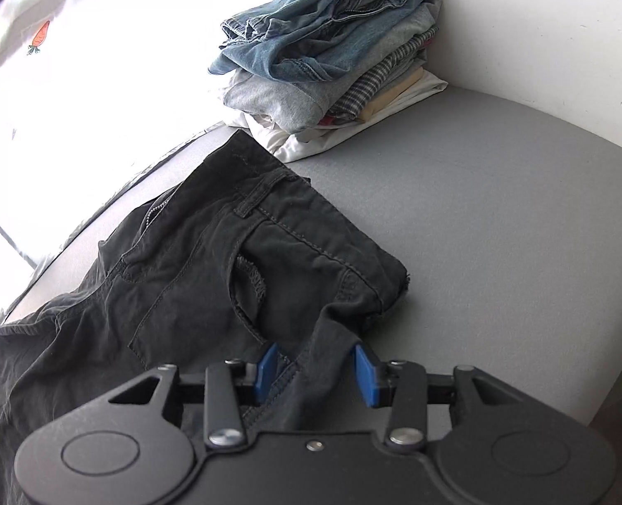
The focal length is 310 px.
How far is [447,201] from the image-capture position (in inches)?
10.52

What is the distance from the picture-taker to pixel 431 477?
0.040 metres

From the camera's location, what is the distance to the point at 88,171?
20.76 inches

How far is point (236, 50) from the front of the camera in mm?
325

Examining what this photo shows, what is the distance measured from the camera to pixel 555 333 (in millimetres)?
155

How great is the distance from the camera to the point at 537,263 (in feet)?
0.638

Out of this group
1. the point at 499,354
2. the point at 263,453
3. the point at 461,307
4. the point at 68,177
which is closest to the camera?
the point at 263,453

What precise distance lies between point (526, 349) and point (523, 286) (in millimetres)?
51

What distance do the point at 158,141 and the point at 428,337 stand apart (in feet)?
2.190

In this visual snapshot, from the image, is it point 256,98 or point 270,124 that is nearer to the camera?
point 256,98

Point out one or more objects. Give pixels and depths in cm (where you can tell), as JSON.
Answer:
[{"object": "black trousers", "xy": [213, 254]}, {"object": "grey table", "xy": [498, 217], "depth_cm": 23.6}]

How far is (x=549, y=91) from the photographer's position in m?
0.298

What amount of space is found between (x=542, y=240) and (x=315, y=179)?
0.824 feet

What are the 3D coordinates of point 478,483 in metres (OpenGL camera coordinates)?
(0.029, -0.039, -0.036)

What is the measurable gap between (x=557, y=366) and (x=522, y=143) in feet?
0.906

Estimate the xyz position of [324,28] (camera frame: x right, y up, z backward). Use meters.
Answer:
(0.014, 0.275, -0.302)

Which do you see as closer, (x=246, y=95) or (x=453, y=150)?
(x=453, y=150)

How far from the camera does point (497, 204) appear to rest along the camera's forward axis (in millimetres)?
245
